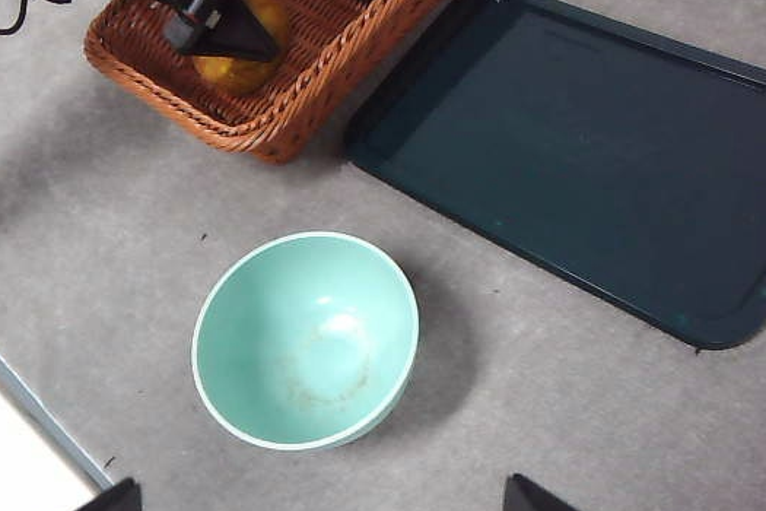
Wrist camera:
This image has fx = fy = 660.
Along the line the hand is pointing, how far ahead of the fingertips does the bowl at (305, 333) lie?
0.259 m forward.
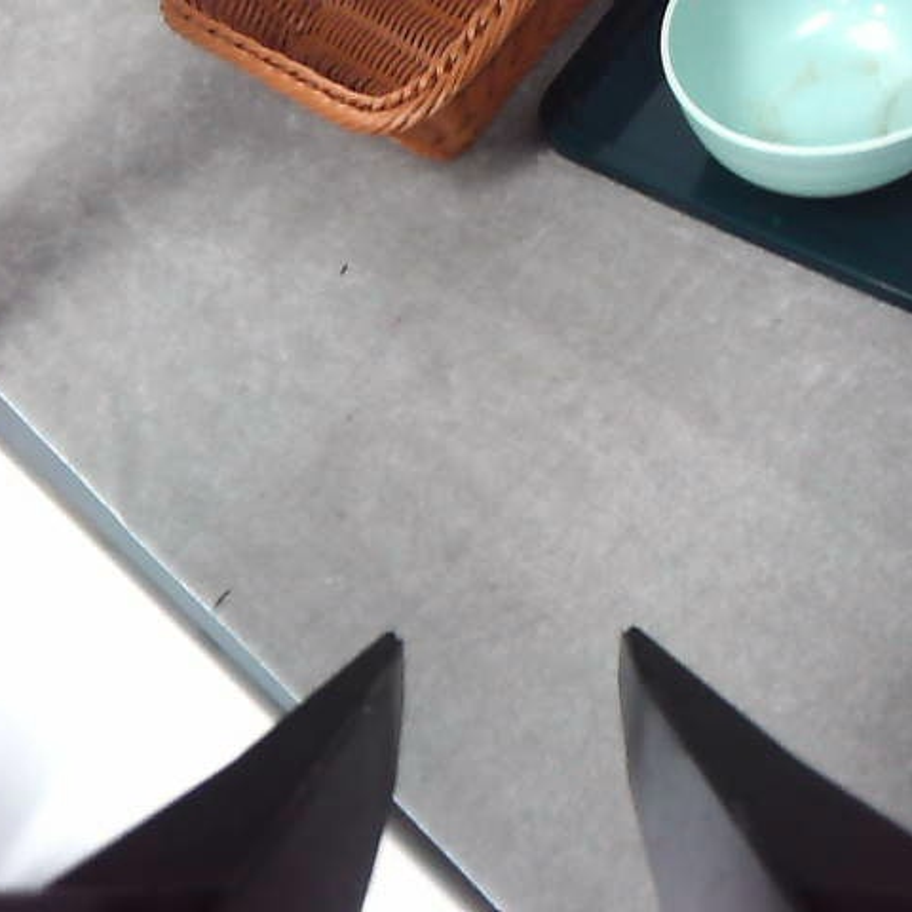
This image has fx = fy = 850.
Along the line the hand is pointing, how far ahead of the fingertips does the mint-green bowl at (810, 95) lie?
0.274 m forward.
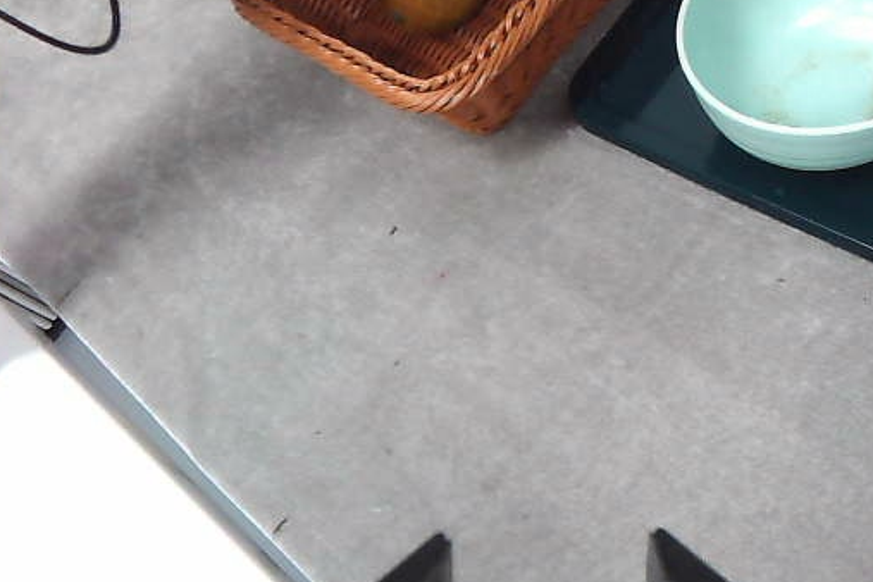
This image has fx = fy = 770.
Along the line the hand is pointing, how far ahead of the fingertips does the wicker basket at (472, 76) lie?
0.266 m forward.
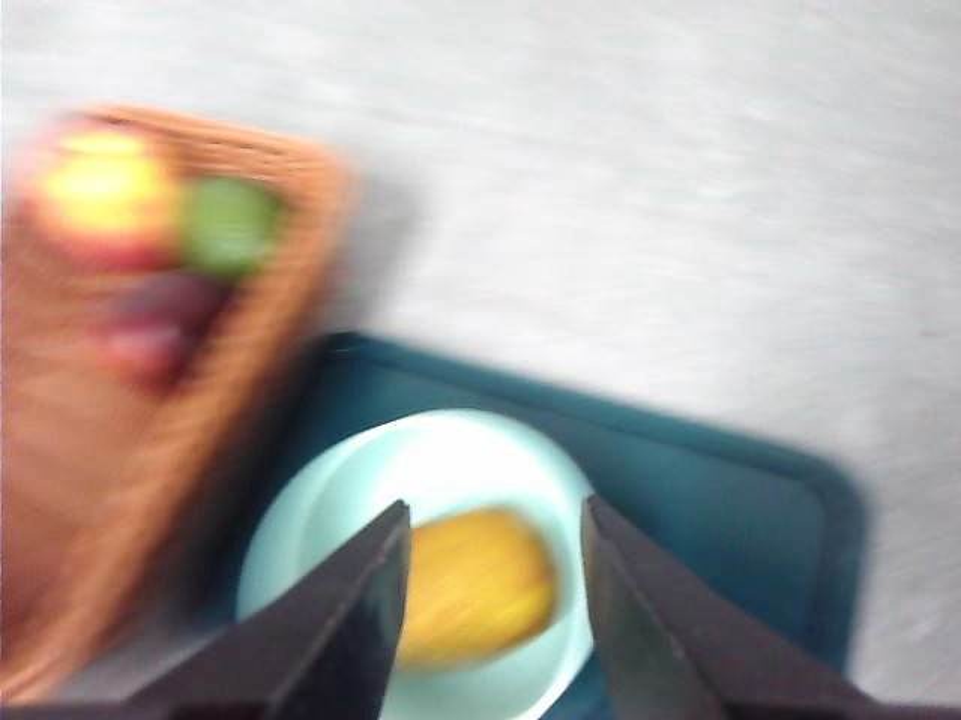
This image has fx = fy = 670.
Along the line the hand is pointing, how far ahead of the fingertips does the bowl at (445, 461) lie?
0.138 m forward.
